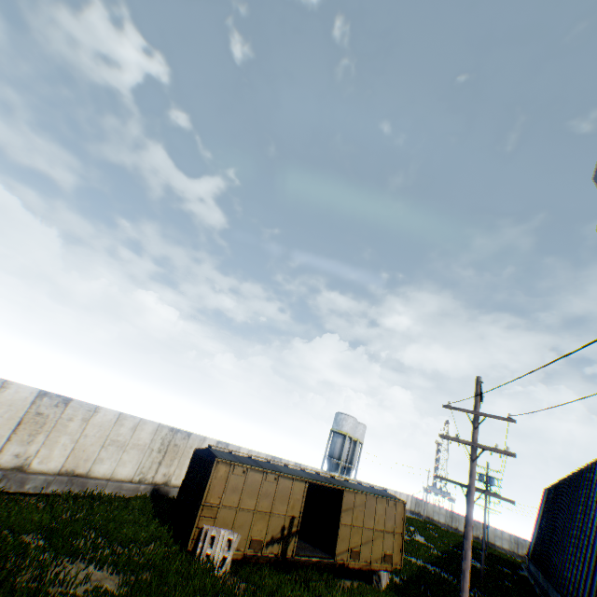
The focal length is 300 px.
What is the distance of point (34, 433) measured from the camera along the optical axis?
12.1 m

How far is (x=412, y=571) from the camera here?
788 inches

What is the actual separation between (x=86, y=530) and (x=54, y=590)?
2.97 m

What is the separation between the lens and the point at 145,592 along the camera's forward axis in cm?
860

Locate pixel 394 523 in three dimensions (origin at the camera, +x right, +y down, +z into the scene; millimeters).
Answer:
(5615, 13231, 17531)

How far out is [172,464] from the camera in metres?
17.3

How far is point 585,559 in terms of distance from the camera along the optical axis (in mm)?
18734

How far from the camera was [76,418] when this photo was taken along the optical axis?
13328 mm

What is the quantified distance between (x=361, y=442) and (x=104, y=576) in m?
54.8

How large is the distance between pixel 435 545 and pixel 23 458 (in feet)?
141

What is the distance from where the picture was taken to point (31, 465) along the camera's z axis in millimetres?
12062

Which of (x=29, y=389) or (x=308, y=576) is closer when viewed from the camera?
(x=29, y=389)

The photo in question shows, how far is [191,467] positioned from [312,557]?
7.22 metres

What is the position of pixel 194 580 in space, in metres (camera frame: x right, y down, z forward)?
(-3.44, 9.33, 9.87)

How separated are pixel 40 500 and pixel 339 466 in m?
47.1

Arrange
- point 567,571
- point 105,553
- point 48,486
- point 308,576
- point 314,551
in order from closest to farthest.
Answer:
1. point 105,553
2. point 48,486
3. point 308,576
4. point 314,551
5. point 567,571

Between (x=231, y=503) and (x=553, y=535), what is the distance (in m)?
35.6

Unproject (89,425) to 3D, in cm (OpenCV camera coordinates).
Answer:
(-964, 586, 1373)

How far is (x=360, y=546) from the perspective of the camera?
1588cm

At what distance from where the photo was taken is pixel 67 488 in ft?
42.9

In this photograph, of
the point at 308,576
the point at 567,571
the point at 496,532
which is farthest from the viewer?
the point at 496,532

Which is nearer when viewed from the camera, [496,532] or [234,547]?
[234,547]
